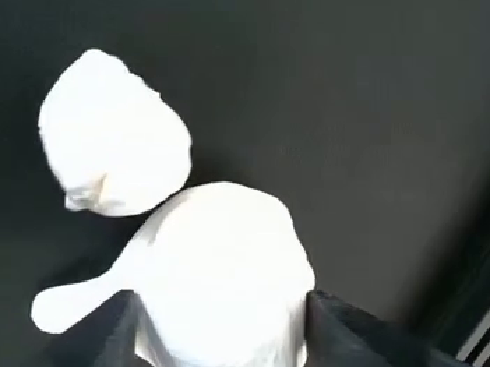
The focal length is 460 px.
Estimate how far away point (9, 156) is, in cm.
10.6
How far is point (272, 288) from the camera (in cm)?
9.9
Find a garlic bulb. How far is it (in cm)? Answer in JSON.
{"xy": [113, 133], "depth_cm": 9.3}
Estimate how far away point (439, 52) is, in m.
0.12
